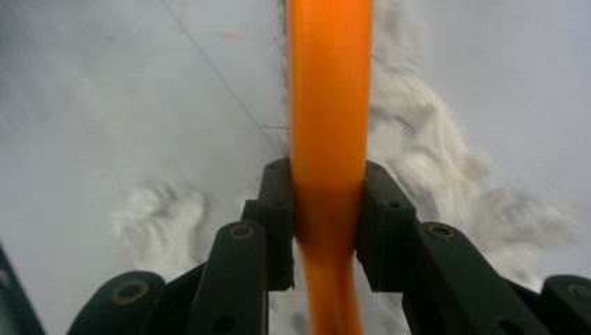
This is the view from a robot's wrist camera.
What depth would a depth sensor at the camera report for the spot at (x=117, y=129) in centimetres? 18.8 centimetres
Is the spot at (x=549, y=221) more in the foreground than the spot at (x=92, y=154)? Yes
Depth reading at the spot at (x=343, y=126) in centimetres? 8.4 centimetres
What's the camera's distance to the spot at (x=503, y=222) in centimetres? 13.3 centimetres
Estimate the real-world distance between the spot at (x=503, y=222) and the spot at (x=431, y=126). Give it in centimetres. 5.3 centimetres
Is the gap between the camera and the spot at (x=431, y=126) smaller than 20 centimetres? Yes
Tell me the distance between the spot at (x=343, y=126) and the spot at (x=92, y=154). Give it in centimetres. 17.9 centimetres
